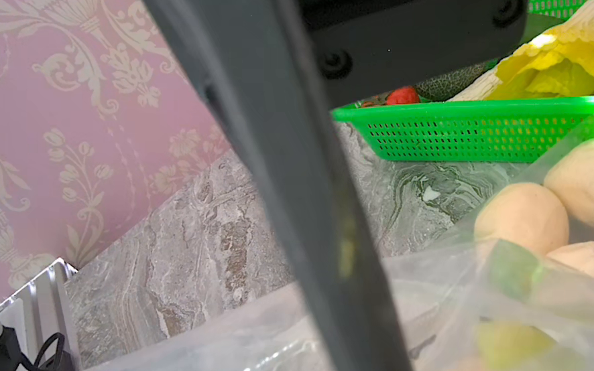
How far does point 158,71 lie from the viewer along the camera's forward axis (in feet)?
2.48

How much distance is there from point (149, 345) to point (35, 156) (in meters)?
0.34

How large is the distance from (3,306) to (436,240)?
25.82 inches

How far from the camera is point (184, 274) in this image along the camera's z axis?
0.60 metres

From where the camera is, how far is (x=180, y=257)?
62.8cm

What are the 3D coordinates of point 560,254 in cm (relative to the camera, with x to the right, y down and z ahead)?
(18.3, 4.4, 28.1)

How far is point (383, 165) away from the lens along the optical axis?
549mm

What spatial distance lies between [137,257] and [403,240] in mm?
393

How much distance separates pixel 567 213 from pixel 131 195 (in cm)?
66.7

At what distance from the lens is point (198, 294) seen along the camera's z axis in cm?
55.6

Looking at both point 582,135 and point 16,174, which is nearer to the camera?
point 582,135

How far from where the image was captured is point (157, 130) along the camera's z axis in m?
0.78

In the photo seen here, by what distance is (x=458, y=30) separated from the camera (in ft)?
0.31

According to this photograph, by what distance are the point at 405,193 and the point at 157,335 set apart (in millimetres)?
314

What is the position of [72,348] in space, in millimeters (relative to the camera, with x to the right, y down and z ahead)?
(-257, 184, 603)

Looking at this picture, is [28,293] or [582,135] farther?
[28,293]

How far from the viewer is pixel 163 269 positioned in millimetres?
627

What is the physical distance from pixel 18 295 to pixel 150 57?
1.250 feet

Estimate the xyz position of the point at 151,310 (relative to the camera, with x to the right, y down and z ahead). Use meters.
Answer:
(-0.163, 0.140, 0.579)

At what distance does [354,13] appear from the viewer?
0.09m
